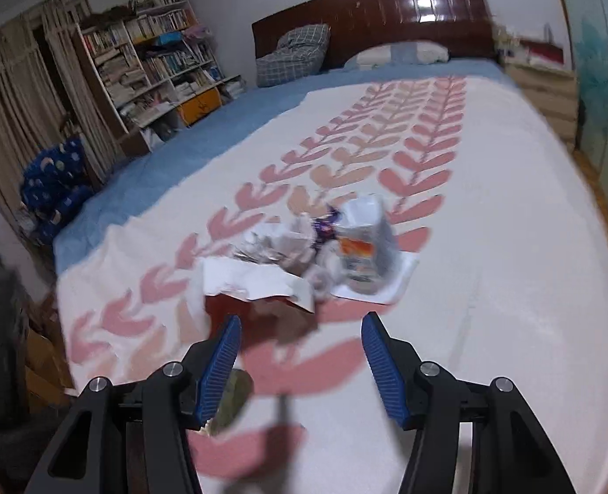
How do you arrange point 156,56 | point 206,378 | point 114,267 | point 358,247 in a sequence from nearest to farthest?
point 206,378 → point 358,247 → point 114,267 → point 156,56

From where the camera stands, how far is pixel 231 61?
1.973 metres

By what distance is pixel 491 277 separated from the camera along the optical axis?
6.63 inches

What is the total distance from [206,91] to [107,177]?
1.019m

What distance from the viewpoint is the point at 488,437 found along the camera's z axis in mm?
48

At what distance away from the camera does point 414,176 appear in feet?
1.106

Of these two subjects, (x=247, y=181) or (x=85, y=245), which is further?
(x=85, y=245)

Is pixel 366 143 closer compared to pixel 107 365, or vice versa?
pixel 107 365

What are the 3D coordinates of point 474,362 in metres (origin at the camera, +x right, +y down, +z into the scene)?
(0.102, 0.068, 0.126)

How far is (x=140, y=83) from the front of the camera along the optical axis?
1520mm

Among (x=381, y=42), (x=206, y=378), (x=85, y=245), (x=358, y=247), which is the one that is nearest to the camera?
(x=206, y=378)

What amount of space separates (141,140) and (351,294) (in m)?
1.919

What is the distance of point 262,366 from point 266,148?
1.766 feet

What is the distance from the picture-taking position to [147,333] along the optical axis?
0.247 meters

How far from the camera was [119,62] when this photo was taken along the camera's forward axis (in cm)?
129.4

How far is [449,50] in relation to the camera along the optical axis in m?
1.085

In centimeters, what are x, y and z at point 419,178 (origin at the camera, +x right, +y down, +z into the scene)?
(15.4, -9.2, 32.9)

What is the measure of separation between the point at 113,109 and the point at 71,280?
5.721ft

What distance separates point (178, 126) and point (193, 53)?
0.840m

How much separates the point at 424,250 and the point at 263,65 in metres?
1.747

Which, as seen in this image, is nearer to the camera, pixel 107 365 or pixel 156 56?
pixel 107 365

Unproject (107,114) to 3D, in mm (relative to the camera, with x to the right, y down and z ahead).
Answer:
(-1470, -1011, 1447)

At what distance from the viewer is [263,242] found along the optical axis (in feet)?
0.843
